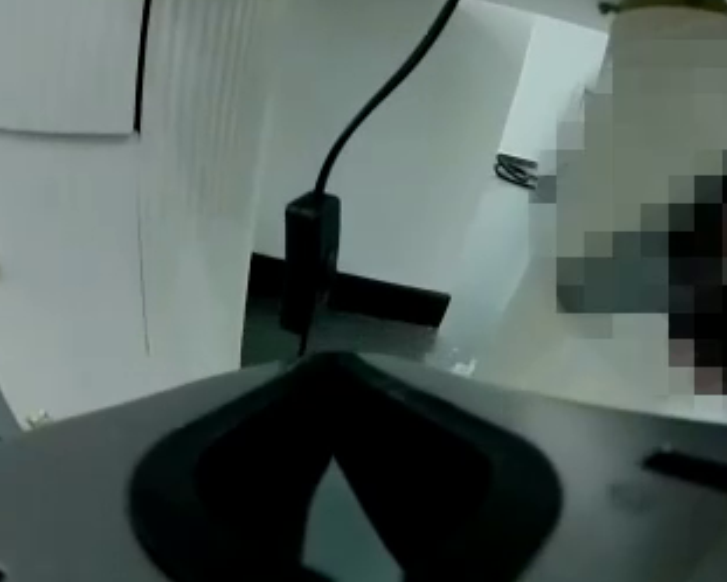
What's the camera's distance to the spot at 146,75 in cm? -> 17.8
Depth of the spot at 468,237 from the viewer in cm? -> 79.1
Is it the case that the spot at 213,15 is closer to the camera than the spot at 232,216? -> Yes.
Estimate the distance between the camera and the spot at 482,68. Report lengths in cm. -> 57.9
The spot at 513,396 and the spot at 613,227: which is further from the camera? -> spot at 613,227
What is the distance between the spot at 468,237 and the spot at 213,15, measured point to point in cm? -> 70.1
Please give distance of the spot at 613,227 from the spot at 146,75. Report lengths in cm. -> 47.4
